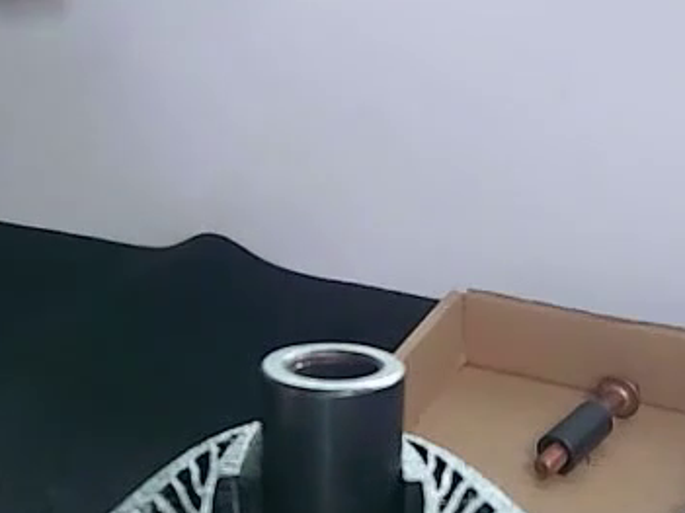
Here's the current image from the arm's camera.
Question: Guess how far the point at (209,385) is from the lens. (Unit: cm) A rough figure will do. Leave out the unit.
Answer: 42

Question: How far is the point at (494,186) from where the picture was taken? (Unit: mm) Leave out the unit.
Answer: 480

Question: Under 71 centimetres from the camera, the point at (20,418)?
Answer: Yes.

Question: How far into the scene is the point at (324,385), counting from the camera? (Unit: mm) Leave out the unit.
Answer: 115

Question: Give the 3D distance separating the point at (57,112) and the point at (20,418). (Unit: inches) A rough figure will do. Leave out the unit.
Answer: 10

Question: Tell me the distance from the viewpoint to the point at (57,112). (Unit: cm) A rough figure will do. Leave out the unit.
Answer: 59

